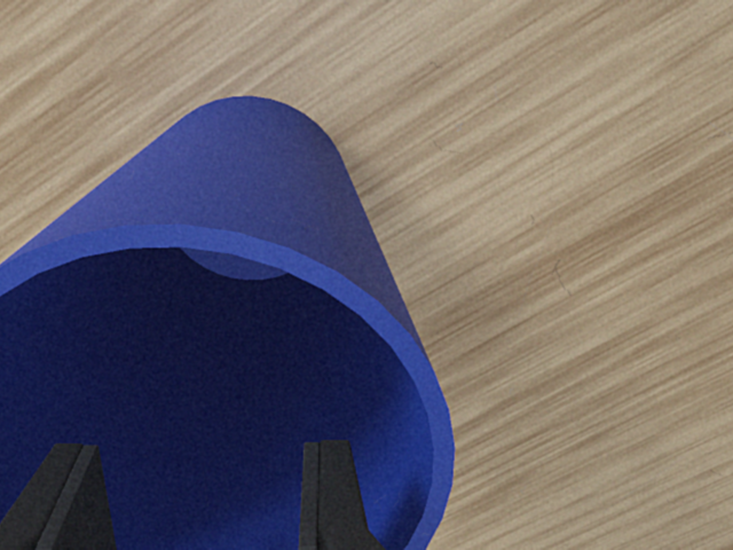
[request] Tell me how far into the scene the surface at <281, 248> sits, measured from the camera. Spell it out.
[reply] ninety-four millimetres
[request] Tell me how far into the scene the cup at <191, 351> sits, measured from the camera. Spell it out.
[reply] one hundred eighty-three millimetres
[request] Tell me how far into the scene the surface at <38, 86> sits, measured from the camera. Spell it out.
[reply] one hundred ninety-one millimetres
